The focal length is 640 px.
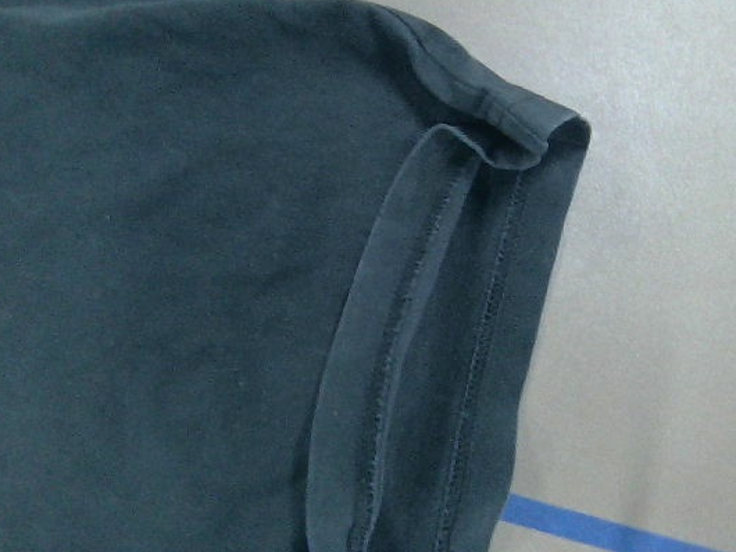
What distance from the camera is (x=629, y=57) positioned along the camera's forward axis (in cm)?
25.2

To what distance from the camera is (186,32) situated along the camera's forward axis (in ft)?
0.775

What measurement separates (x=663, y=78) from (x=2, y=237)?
0.249 meters

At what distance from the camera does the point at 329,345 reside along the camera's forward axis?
0.223m

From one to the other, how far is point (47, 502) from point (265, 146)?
0.140 metres

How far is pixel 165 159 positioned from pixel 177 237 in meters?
0.028

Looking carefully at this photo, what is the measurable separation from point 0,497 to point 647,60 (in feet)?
0.928

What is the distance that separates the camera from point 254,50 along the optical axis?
237 millimetres

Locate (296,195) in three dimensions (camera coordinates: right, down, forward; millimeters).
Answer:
(-26, -29, 232)

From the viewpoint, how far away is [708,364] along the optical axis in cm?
23.0

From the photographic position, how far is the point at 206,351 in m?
0.225

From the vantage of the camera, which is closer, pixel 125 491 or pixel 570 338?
pixel 125 491

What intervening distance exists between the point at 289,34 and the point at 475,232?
0.325 feet

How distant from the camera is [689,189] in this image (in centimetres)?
24.2

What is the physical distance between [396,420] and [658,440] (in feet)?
0.314

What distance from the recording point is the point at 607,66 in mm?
252

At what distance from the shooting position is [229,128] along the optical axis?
23.4cm

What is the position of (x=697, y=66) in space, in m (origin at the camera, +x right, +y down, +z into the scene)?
(0.130, -0.083, 0.251)

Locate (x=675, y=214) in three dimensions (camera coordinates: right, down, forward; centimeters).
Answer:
(11.6, -2.3, 24.0)
